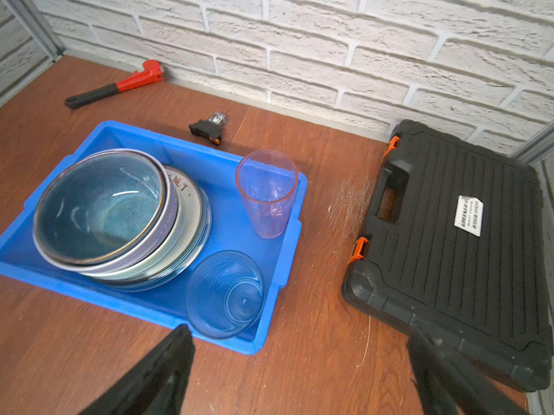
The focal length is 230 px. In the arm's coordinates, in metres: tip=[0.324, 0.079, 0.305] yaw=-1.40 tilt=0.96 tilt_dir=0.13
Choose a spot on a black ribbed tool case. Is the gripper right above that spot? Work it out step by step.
Black ribbed tool case: at (456, 244)
Spot straight below the gripper: (286, 335)
Error right in the picture ≈ 0.260 m
Error up in the picture ≈ 0.115 m
Picture right, in the arm's axes = (cos(yaw), sin(yaw)) = (cos(-1.40), sin(-1.40)) = (0.170, -0.985)
Picture up, in the arm's axes = (-sin(yaw), cos(yaw)) = (0.985, 0.170)
Move = error right · picture right + error up · picture up = 0.260 · (0.170, -0.985) + 0.115 · (0.985, 0.170) = (0.157, -0.237) m
Goal = tip + move = (0.324, 0.079) + (0.157, -0.237) = (0.481, -0.158) m
Distance to move = √(0.157² + (-0.237)²) = 0.284 m
Lined up (within 0.02 m)? 0.284 ≥ 0.02, so no
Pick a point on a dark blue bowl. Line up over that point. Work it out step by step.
Dark blue bowl: at (100, 208)
Spot straight below the gripper: (286, 335)
Error right in the picture ≈ -0.269 m
Error up in the picture ≈ 0.152 m
Picture right, in the arm's axes = (cos(yaw), sin(yaw)) = (cos(-1.40), sin(-1.40)) = (0.170, -0.985)
Picture up, in the arm's axes = (-sin(yaw), cos(yaw)) = (0.985, 0.170)
Move = error right · picture right + error up · picture up = -0.269 · (0.170, -0.985) + 0.152 · (0.985, 0.170) = (0.104, 0.291) m
Goal = tip + move = (0.324, 0.079) + (0.104, 0.291) = (0.428, 0.370) m
Distance to move = √(0.104² + 0.291²) = 0.309 m
Lined up to begin with (within 0.02 m)? 0.309 ≥ 0.02, so no
